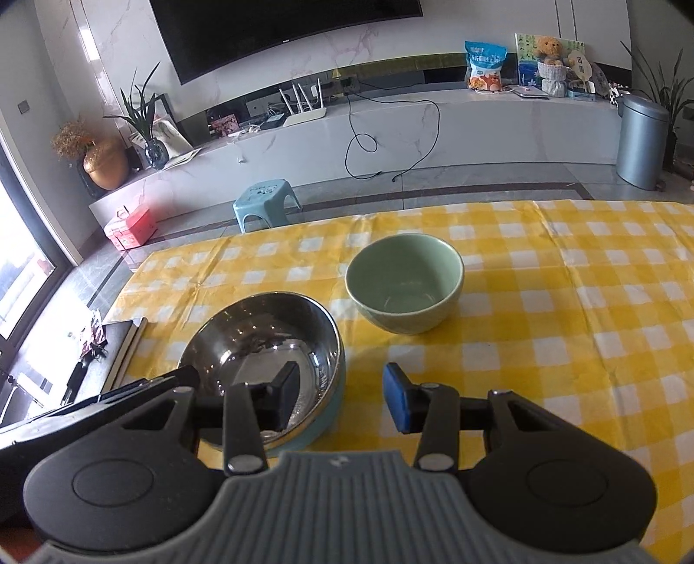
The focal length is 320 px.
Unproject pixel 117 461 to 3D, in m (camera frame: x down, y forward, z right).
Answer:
(0.034, 0.047, -0.045)

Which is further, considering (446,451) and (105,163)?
(105,163)

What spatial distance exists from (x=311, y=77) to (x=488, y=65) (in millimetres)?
807

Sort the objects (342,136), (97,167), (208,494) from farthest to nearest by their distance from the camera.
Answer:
(97,167) > (342,136) > (208,494)

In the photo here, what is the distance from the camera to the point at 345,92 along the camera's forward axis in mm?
1292

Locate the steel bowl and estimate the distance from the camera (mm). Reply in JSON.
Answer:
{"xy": [260, 330], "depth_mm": 230}

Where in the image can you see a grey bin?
(642, 139)

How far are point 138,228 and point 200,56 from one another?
95.3cm

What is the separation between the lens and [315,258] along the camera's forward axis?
37.7 cm

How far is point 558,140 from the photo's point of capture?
1057mm

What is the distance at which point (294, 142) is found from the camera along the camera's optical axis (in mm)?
1284

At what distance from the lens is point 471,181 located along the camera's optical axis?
3.774 feet

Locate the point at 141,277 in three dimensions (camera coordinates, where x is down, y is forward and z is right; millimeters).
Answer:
(-26, 468, -332)

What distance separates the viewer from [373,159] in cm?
129.5

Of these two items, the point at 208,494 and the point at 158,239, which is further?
the point at 158,239

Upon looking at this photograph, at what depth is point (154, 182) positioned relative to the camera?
1.497 meters

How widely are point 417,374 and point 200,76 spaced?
1.631 meters

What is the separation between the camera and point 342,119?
1.190 m

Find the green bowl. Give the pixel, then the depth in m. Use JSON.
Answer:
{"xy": [406, 282], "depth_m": 0.288}

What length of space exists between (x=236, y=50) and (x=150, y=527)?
5.302 ft
